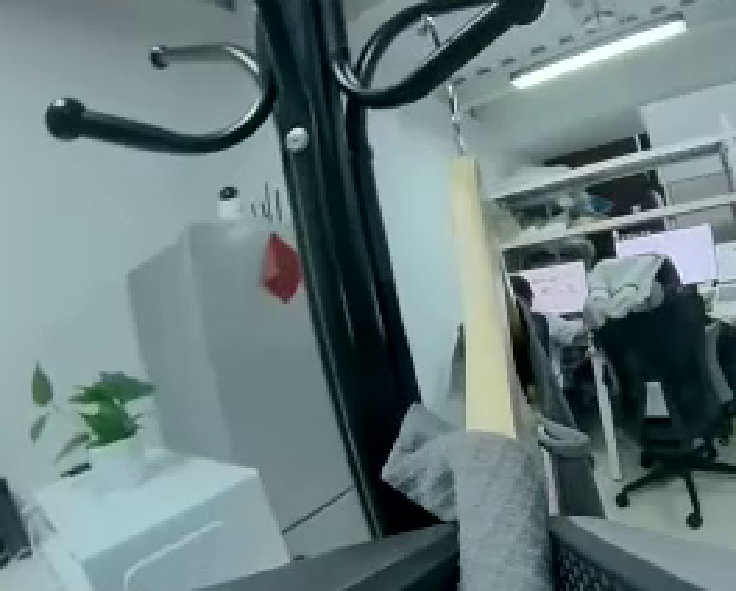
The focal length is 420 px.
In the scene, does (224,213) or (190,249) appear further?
(224,213)

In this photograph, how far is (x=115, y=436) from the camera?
65.3cm

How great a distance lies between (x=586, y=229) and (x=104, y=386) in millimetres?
2629

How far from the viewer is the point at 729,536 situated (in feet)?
3.43

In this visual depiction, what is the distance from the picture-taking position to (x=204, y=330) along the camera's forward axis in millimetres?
1017

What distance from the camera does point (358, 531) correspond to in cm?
121.0

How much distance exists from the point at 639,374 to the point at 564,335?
27.31 inches

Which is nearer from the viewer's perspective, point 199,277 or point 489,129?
point 199,277

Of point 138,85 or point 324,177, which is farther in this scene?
point 138,85

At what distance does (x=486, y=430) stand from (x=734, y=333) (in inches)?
72.86

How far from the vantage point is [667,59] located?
2298mm

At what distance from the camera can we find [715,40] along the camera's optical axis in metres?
2.02

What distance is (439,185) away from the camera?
8.333ft

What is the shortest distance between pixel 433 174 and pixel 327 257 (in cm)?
245.8

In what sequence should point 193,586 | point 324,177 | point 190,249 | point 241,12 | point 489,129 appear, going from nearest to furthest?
point 324,177 < point 193,586 < point 190,249 < point 241,12 < point 489,129

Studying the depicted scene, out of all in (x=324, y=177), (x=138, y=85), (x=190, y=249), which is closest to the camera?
(x=324, y=177)

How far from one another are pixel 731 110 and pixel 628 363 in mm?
2837

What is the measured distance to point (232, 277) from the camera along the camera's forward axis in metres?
1.09

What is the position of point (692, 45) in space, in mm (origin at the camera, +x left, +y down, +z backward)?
(-2208, -1850, -2137)

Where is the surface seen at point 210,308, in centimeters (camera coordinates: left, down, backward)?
(38.1, 3.0, -103.7)

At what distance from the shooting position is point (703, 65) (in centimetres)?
213.0

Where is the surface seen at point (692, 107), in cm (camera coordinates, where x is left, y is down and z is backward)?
(-264.7, -164.7, -266.0)

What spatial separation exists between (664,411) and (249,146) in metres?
1.98
